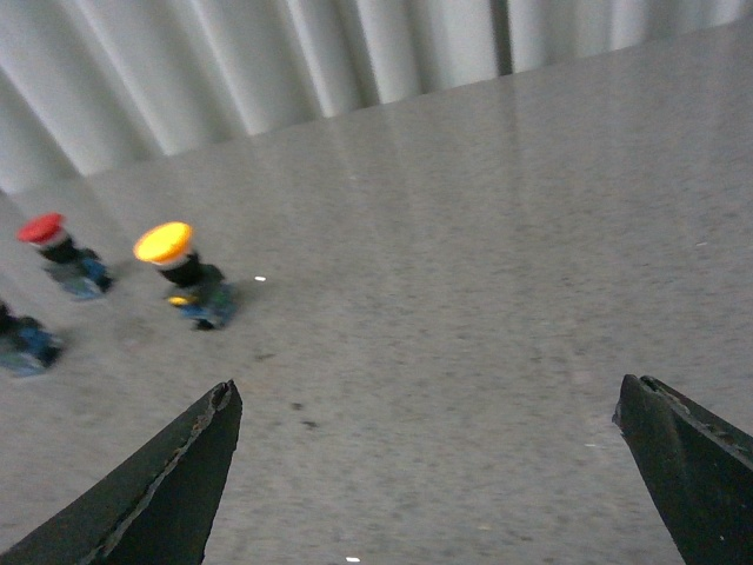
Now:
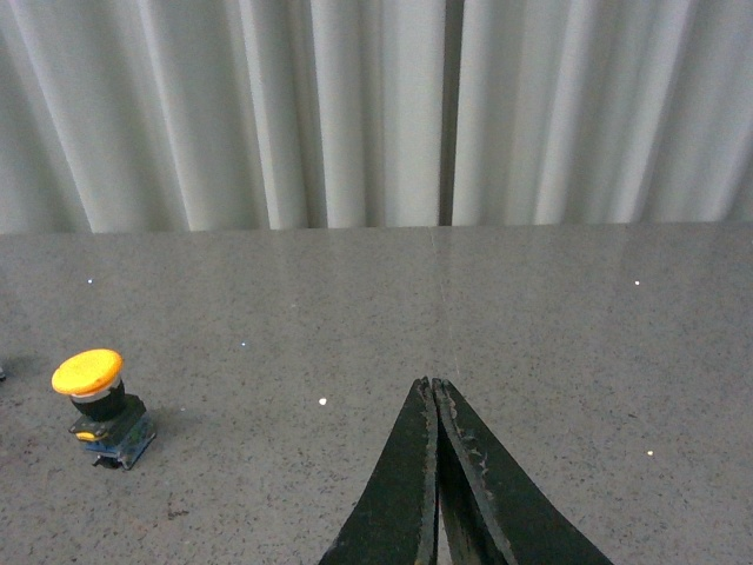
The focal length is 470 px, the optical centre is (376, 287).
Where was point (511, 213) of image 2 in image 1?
[582, 45]
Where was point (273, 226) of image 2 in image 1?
[327, 114]
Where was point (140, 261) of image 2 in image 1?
[210, 170]
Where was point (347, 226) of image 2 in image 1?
[401, 98]
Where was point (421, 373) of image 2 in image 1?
[486, 213]
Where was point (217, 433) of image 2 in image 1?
[291, 292]
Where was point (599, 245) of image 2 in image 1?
[694, 53]
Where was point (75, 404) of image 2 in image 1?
[162, 273]
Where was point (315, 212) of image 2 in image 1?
[369, 95]
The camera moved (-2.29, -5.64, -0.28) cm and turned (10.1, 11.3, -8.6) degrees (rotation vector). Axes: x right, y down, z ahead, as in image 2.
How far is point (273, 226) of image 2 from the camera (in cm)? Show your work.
Same point in image 1: (327, 114)
Lens distortion: small
With the camera's turn undone = (327, 114) rotated by (-10.1, -11.3, 8.6) degrees = (256, 187)
Parallax in y = 187 - 226 = -39 px
Pixels from centre = 187 - 287 = -100 px
Depth = (focal length × move down - pixels from centre × move ahead) / parallax = (470 × (-5.64) - (-100) × (-0.28)) / (-39) = (-2650.8 - 28) / (-39) = -2678.8 / (-39) = 68.7 cm
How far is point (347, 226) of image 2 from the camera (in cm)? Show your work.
Same point in image 1: (401, 98)
Lens distortion: small
With the camera's turn undone = (401, 98) rotated by (-10.1, -11.3, 8.6) degrees = (330, 187)
Parallax in y = 187 - 226 = -39 px
Pixels from centre = 187 - 287 = -100 px
Depth = (focal length × move down - pixels from centre × move ahead) / parallax = (470 × (-5.64) - (-100) × (-0.28)) / (-39) = (-2650.8 - 28) / (-39) = -2678.8 / (-39) = 68.7 cm
